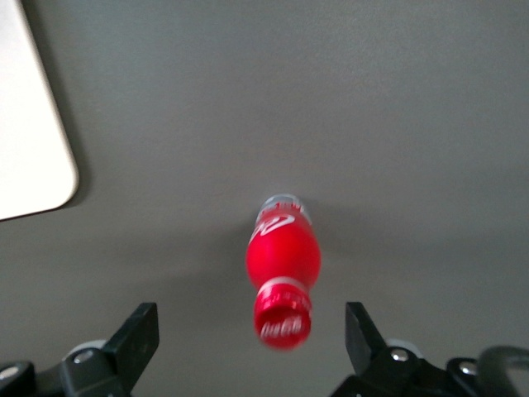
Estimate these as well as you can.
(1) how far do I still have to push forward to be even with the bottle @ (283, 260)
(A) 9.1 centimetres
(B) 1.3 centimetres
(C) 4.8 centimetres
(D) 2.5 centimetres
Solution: D
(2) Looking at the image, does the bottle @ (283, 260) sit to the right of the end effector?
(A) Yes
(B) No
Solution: A
